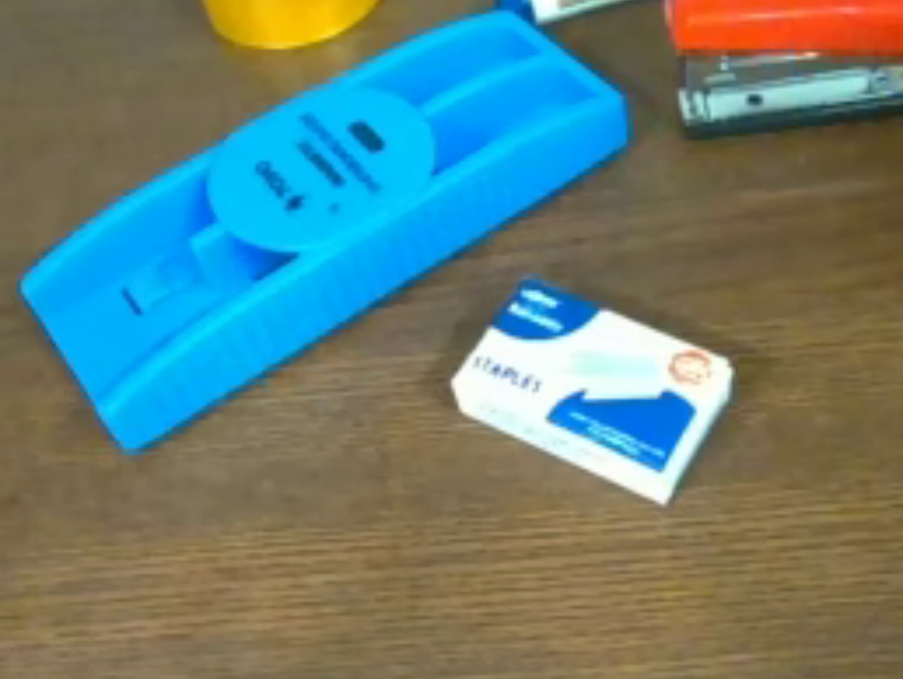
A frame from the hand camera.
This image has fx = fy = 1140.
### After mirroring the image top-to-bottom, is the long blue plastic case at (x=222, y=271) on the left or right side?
Left.

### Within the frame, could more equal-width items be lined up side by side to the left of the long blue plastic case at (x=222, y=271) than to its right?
No.

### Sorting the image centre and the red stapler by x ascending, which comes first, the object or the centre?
The centre.

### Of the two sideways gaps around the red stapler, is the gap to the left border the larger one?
Yes.

